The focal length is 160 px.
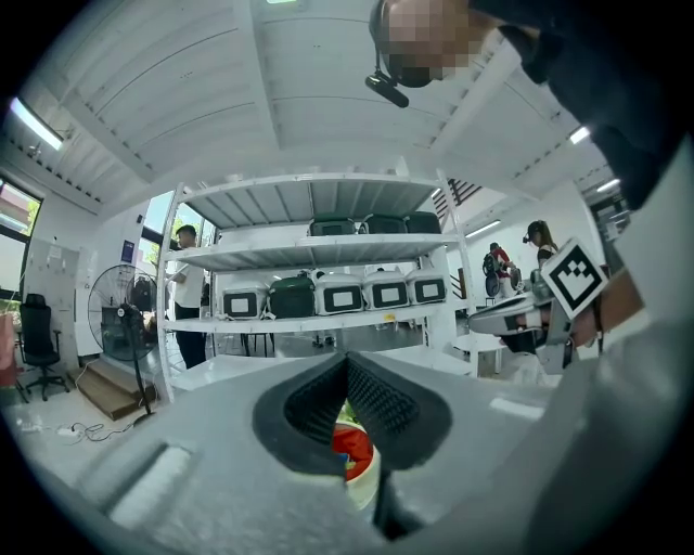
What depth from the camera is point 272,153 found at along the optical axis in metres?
1.499

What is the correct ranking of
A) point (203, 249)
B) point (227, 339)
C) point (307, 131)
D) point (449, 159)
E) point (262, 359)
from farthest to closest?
point (227, 339), point (449, 159), point (307, 131), point (262, 359), point (203, 249)

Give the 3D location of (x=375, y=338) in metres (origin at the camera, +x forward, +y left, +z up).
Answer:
(3.154, -0.636, -1.343)

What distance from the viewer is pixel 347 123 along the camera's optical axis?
1.374 meters

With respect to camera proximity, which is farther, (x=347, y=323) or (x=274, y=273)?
(x=274, y=273)

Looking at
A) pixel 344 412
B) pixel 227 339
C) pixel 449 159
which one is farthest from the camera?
pixel 227 339

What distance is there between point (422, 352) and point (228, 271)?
5.966ft

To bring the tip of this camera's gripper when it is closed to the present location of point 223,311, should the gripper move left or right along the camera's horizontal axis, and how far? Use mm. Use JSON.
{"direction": "left", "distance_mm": 754}

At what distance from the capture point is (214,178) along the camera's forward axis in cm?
147.4

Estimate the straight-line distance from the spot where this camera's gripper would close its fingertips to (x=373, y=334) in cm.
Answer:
353.4

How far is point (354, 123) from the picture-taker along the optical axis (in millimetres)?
1376

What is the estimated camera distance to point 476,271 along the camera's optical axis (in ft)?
14.006

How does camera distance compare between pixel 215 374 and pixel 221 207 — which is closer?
pixel 215 374

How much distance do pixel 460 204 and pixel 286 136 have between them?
4657mm

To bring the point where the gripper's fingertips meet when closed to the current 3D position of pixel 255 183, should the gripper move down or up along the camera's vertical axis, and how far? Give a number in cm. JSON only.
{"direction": "up", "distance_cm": 59.7}

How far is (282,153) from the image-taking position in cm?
150.7

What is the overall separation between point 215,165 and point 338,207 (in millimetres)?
1648

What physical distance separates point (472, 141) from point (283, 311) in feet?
9.639

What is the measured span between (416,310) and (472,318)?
27.25 inches

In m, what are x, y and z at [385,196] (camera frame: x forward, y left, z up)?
(1.195, -0.322, 0.599)

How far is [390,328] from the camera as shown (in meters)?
3.743

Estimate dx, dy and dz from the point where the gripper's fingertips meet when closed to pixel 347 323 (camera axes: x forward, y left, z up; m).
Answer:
(0.667, -0.007, -0.195)

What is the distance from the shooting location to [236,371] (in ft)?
3.048

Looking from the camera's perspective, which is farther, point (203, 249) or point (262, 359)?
point (262, 359)

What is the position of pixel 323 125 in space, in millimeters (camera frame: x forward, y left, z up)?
(1370, 219, 1565)

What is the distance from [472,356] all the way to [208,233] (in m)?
6.984

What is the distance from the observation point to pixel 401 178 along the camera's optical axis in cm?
96.1
